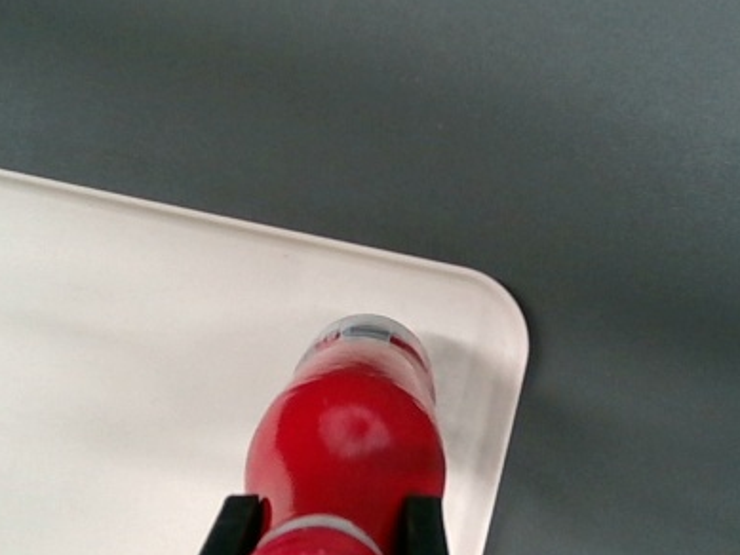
deeper of the bottle located at (x=343, y=445) and the spot at (x=425, y=268):
The spot at (x=425, y=268).
depth excess of the spot at (x=250, y=270) over the spot at (x=423, y=360):
9.2 cm.
the spot at (x=501, y=73)/the spot at (x=354, y=333) farther from lens:
The spot at (x=501, y=73).
